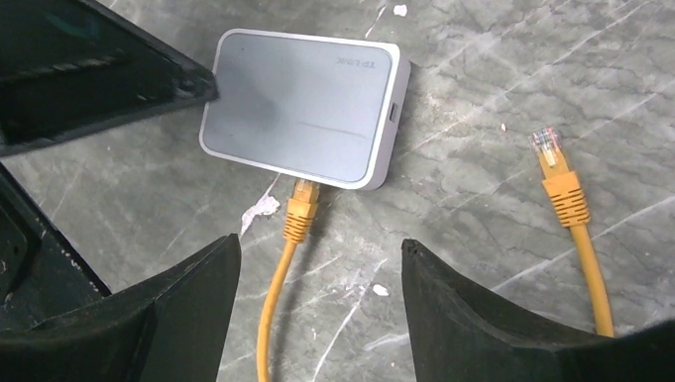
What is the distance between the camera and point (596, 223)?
18.3 centimeters
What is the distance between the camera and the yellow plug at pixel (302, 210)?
21.8 centimeters
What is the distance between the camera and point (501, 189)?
19.8 centimeters
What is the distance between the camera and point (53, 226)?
32.9 centimeters
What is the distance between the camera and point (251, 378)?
25.3 centimeters
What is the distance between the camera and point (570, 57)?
18.7 centimeters
